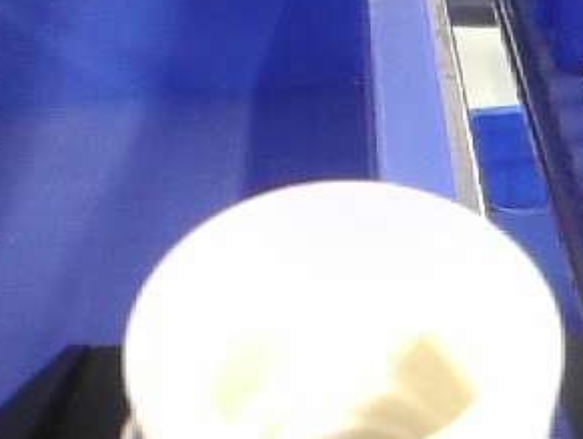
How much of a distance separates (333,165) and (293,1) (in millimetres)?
99

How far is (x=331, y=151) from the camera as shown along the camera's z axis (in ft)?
1.734

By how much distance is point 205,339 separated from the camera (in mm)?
105

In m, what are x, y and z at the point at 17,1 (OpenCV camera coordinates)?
(-0.152, -0.122, 0.549)

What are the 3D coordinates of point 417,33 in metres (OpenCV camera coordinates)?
(0.039, -0.057, 0.300)

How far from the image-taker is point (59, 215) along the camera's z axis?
512 mm

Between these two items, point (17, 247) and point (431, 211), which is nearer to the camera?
point (431, 211)

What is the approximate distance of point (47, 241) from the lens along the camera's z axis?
0.498 metres

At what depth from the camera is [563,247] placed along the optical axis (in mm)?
513

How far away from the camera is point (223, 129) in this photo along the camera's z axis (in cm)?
55.6

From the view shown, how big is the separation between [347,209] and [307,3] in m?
0.450

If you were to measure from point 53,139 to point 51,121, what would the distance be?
0.020 meters

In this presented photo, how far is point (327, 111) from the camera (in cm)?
55.8

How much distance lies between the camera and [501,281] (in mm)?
103

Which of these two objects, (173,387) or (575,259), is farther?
(575,259)

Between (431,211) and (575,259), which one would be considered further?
(575,259)

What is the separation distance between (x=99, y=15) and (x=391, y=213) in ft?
1.551

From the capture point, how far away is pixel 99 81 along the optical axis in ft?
1.899

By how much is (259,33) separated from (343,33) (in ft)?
0.158

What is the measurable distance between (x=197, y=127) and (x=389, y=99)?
0.298 m

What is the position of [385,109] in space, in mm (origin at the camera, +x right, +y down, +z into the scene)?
(26, -30, 270)
